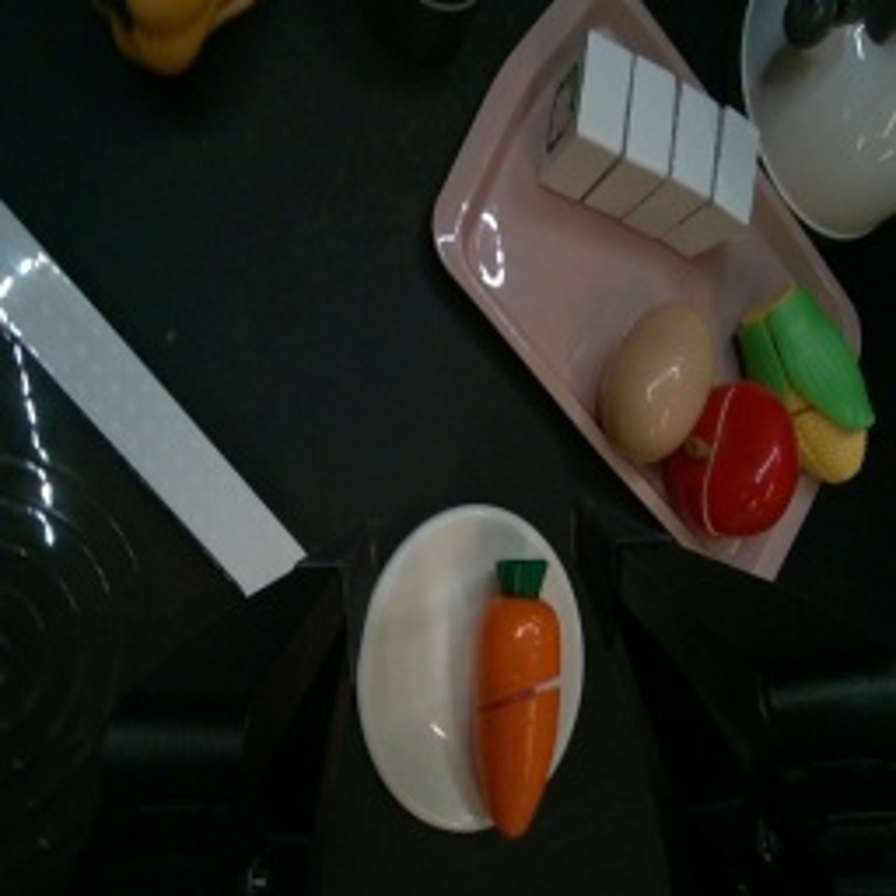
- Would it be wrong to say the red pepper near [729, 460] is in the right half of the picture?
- no
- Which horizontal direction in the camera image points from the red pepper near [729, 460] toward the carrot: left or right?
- left
